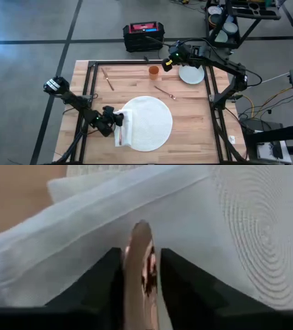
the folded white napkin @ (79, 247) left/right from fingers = Left by 2.7 cm.
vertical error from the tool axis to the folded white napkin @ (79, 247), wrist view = Up by 0.6 cm.
